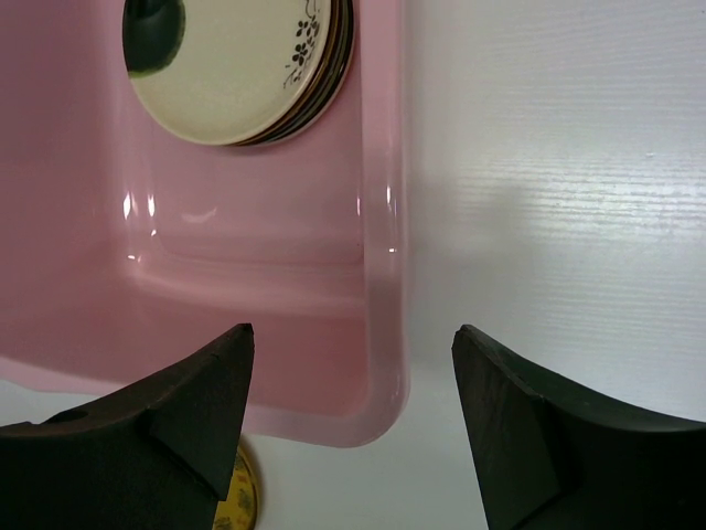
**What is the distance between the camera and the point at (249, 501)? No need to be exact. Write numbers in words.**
Thirty-eight centimetres

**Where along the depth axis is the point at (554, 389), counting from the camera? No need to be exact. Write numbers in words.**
Nine centimetres

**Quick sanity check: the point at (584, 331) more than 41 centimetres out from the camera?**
No

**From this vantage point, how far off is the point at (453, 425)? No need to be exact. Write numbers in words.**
Thirty-two centimetres

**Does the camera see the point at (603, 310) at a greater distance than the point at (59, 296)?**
No

